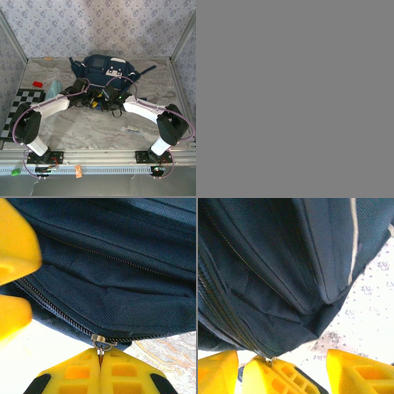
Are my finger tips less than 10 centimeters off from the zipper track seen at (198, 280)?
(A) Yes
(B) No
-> A
